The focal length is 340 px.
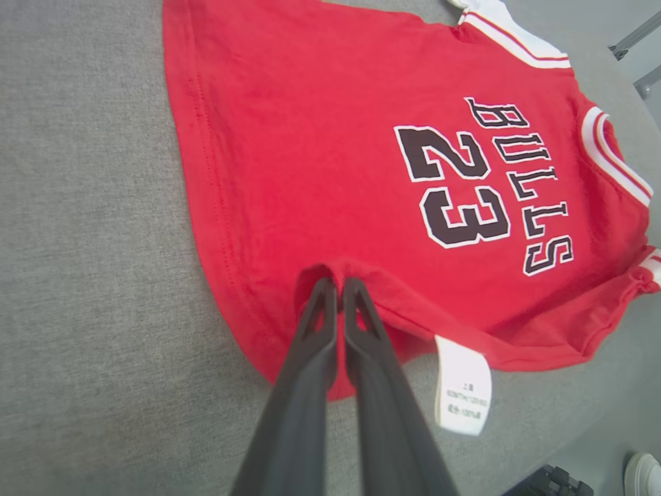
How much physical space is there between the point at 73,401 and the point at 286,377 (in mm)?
114

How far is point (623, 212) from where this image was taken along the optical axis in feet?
0.918

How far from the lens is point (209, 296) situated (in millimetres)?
157

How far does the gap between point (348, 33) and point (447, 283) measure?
189mm

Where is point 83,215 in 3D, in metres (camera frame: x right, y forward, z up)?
(-0.107, 0.149, 0.014)

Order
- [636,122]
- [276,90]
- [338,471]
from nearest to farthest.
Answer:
[338,471] < [276,90] < [636,122]

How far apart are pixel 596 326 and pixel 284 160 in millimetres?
217

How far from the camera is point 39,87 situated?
161mm

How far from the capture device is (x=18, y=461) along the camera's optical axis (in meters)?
0.118

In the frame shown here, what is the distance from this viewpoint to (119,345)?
0.457 feet

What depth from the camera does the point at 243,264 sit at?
164 millimetres

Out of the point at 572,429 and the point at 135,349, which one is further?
the point at 572,429

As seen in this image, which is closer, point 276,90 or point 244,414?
point 244,414

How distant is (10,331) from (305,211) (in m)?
0.134

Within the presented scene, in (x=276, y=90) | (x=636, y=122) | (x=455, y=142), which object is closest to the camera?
(x=276, y=90)

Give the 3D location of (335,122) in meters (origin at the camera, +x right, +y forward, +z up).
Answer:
(0.003, 0.212, 0.078)

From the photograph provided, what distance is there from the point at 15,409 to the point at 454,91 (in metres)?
0.318

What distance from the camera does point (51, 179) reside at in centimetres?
14.9

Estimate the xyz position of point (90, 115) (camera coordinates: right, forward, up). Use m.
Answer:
(-0.115, 0.164, 0.064)

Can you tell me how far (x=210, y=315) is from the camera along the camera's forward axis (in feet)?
0.509

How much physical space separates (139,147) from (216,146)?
0.117ft

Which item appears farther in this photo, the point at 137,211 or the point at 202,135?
the point at 202,135

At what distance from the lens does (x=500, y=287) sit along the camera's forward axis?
222 mm
